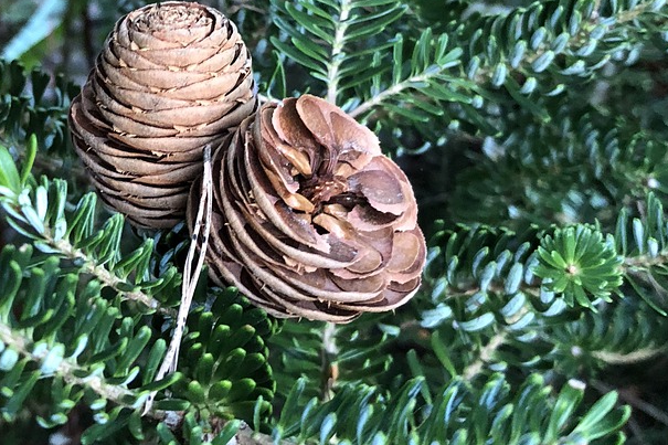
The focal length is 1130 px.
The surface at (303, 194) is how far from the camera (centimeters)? 22.8 centimeters
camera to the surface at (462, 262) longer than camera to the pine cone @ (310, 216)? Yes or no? yes
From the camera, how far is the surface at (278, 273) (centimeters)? 22.5 centimeters
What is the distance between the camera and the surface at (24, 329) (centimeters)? 20.3 centimeters
